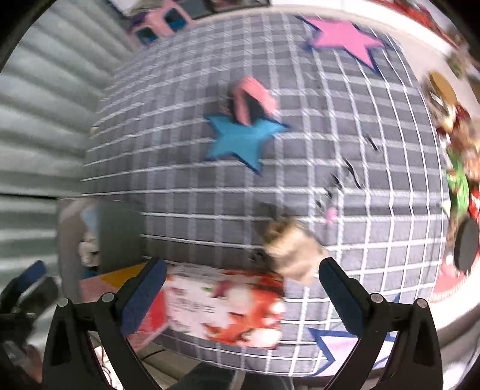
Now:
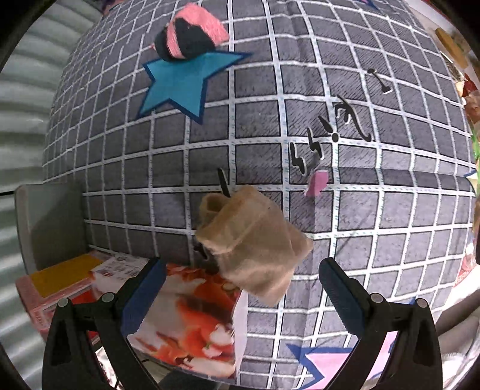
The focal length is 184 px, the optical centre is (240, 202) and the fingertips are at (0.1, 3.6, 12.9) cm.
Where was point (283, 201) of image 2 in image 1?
[309, 227]
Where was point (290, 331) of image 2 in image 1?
[311, 316]
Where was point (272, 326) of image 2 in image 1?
[298, 313]
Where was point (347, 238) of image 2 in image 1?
[348, 250]
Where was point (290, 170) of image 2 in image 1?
[314, 208]
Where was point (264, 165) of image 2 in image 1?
[298, 205]
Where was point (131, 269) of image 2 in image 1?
[205, 273]
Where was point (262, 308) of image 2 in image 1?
[292, 298]
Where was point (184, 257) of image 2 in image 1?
[239, 264]
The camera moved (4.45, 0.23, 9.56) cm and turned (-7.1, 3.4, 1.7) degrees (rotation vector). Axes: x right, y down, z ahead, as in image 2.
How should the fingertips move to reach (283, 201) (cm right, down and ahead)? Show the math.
In image 1: (309, 227)
Lens distortion: too large to triangulate
Depth ≈ 15.1 cm
Right of the camera = (x - centre x) · depth / focal length = (283 - 240) · 15.1 / 184 = 3.5 cm
Down from the camera = (y - centre y) · depth / focal length = (201 - 202) · 15.1 / 184 = -0.1 cm
From the fingertips = (right, down, depth) - fingertips = (3.5, -0.1, 15.1) - (0.1, 3.6, 12.9) = (3.4, -3.7, 2.2) cm
Is that point where the fingertips would close? no
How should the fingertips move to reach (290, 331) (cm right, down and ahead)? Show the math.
In image 1: (311, 316)
Lens distortion: significant, but it mostly cancels in the depth
With the camera's turn undone = (311, 316) rotated by (7.1, -3.4, -1.7) degrees = (297, 283)
Disparity in y = 283 - 331 = -48 px
Pixels from centre = 283 - 202 = 81 px
Depth = (focal length · move down - pixels from centre · move ahead) / disparity = (184 · 0.23 - 81 · 9.56) / (-48) = (42.32 - 774.36) / (-48) = -732.04 / (-48) = 15.3 cm
Right of the camera ≈ 5.2 cm
Down from the camera ≈ 13.6 cm
From the fingertips = (right, down, depth) - fingertips = (5.2, 13.6, 15.3) - (0.1, 3.6, 12.9) = (5.1, 10.0, 2.4) cm
Is that point where the fingertips would close? no
